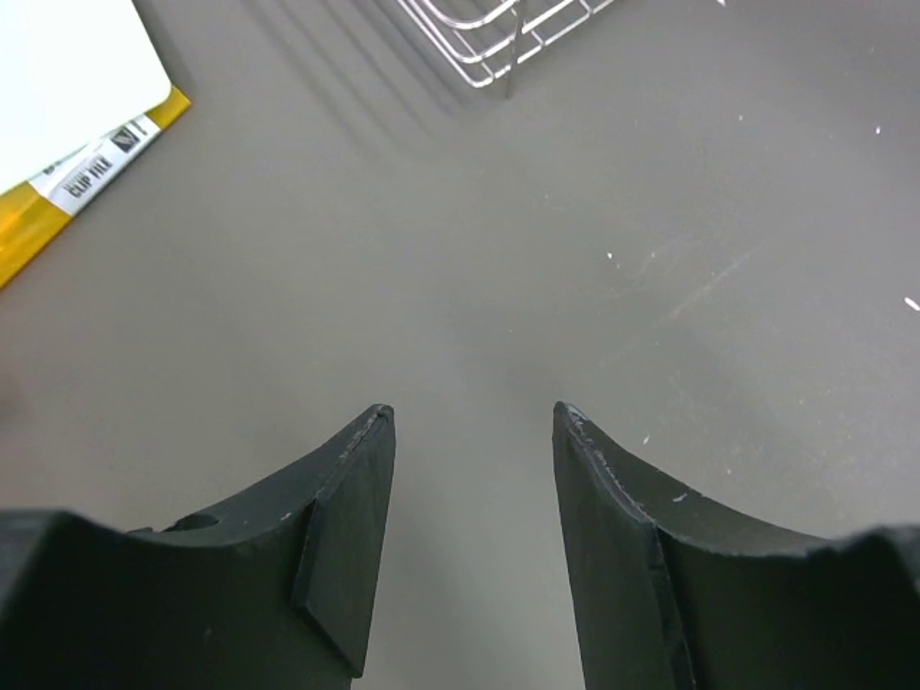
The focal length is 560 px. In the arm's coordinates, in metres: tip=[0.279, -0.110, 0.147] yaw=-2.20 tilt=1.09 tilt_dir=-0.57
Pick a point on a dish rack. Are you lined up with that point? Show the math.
Dish rack: at (483, 36)
Spot straight below the gripper: (505, 442)
Error right in the image ≈ -0.007 m
Error up in the image ≈ 0.221 m
Image right, in the arm's axes = (cos(yaw), sin(yaw)) = (cos(-2.20), sin(-2.20)) = (-0.589, -0.808)
Image up, in the arm's axes = (-sin(yaw), cos(yaw)) = (0.808, -0.589)
Move = error right · image right + error up · image up = -0.007 · (-0.589, -0.808) + 0.221 · (0.808, -0.589) = (0.183, -0.125) m
New position = tip + move = (0.279, -0.110) + (0.183, -0.125) = (0.462, -0.235) m
Distance to move = √(0.183² + (-0.125)²) = 0.222 m
Lined up (within 0.02 m)? 0.222 ≥ 0.02, so no
